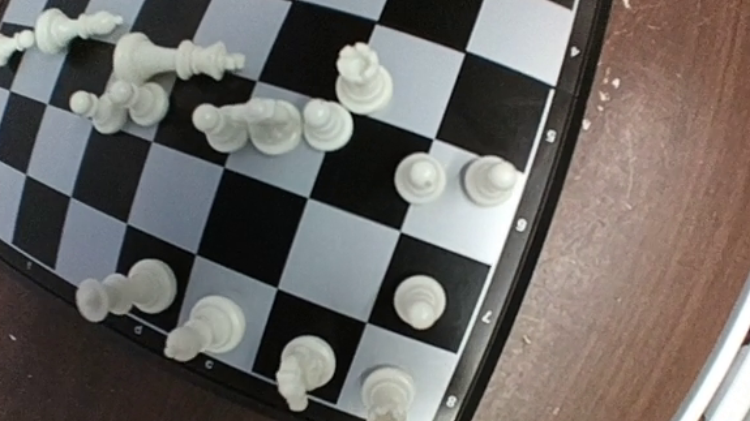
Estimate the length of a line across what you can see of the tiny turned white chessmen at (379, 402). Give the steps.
True span: about 1.6 cm
Edges: (361, 397), (408, 410)
Span in the image = sqrt((408 - 361)^2 + (410 - 397)^2) = 49 px
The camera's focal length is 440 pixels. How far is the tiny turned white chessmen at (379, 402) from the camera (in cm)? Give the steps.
Distance from the camera = focal length * true span / span in the image = 440 * 1.6 / 49 = 14.4 cm
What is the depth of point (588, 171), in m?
0.15
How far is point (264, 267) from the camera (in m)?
0.14
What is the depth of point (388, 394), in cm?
13.9
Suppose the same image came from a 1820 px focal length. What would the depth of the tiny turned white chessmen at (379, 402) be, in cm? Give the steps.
Distance from the camera = focal length * true span / span in the image = 1820 * 1.6 / 49 = 59.4 cm
